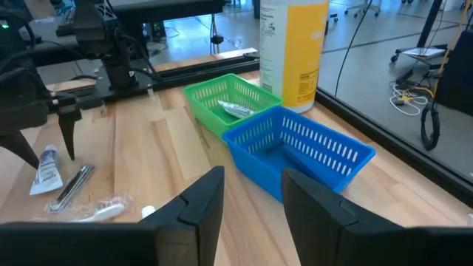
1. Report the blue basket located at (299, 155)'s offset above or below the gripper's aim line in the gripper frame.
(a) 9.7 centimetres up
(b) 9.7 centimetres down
(b)
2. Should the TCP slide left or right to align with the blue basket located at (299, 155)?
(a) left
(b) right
(b)
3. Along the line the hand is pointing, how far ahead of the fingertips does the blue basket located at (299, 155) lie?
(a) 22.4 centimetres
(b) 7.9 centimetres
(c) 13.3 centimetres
(a)
